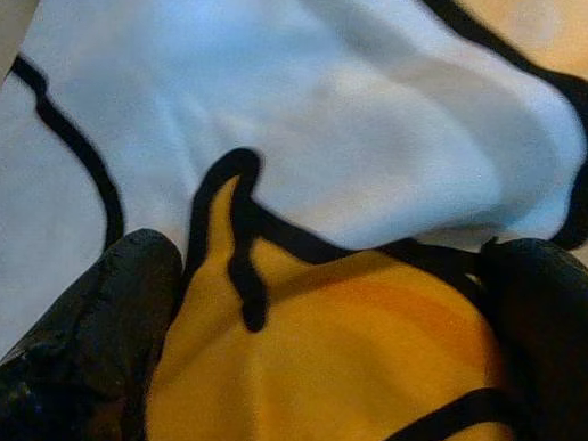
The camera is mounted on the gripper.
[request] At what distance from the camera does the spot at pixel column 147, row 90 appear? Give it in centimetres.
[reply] 11.4 centimetres.
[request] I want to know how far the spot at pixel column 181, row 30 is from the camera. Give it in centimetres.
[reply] 10.9 centimetres.
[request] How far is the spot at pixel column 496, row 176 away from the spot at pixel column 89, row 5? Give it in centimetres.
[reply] 11.6 centimetres.
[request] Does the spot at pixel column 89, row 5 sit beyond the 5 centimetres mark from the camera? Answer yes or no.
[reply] Yes.
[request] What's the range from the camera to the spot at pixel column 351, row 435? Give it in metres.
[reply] 0.087 metres.
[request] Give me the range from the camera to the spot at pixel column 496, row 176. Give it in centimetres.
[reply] 8.4 centimetres.
